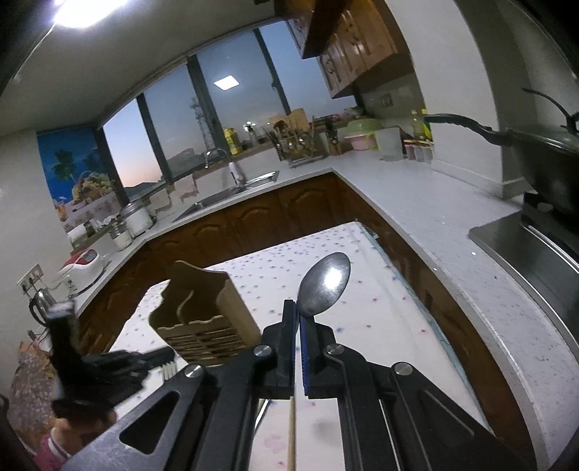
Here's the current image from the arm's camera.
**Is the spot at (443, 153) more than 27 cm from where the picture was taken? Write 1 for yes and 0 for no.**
1

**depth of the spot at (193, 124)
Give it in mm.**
1692 mm

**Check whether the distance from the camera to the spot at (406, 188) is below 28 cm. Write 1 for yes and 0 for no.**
0

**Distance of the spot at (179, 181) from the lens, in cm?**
174.5 cm

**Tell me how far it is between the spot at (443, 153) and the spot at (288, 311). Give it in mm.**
785 mm

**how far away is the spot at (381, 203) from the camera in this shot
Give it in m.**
0.572 m

